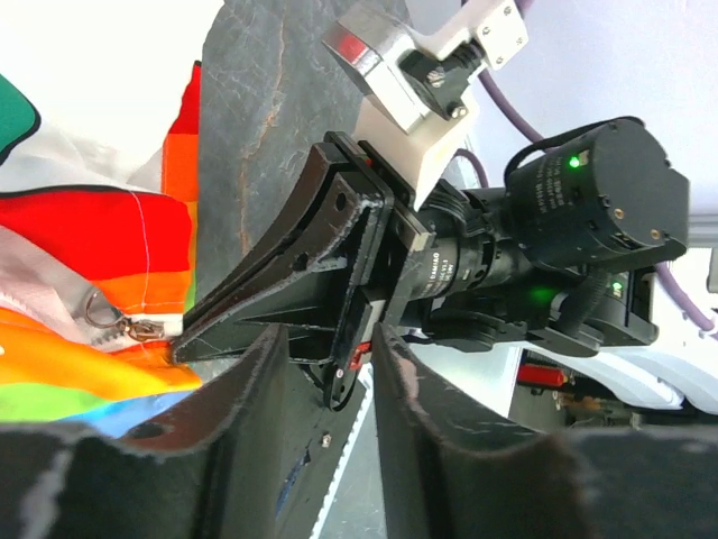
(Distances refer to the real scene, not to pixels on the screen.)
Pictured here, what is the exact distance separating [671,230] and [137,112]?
0.251m

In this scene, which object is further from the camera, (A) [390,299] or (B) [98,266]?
(A) [390,299]

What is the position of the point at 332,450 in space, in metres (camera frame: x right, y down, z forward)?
(-0.022, 0.151, 0.402)

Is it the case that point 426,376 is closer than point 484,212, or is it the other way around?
point 426,376

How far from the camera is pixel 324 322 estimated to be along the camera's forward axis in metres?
0.238

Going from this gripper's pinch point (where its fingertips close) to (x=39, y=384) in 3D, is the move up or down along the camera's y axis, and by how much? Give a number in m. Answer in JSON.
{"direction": "down", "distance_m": 0.026}

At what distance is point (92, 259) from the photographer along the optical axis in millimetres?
178

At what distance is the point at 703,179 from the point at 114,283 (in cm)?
63.7

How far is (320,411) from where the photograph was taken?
38.5cm

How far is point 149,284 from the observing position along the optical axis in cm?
19.7

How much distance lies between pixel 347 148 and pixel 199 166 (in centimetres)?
10.5

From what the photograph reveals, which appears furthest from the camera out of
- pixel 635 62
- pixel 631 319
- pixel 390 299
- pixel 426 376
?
pixel 635 62

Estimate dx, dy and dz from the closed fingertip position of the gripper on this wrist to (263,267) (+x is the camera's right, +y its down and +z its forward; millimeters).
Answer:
(-36, -20, 76)

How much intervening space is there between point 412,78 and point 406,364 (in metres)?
0.110

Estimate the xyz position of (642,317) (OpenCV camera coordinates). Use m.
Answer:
(0.177, 0.030, 0.311)

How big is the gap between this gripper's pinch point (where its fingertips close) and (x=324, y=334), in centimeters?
10.1

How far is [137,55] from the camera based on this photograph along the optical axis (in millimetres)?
227

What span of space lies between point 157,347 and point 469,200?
0.566 feet

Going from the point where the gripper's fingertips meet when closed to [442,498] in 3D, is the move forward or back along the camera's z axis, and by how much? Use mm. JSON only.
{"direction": "back", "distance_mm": 97}

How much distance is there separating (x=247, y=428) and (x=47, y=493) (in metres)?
0.047

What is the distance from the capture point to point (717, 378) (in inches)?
14.14

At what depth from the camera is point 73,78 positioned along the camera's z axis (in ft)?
0.667

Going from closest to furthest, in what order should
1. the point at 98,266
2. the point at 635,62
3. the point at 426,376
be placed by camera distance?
the point at 426,376 < the point at 98,266 < the point at 635,62

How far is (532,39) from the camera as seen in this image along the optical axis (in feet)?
1.679

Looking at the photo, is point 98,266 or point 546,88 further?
point 546,88

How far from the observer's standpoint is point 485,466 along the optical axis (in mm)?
43

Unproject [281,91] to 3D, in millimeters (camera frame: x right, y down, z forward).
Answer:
(-55, -125, 337)
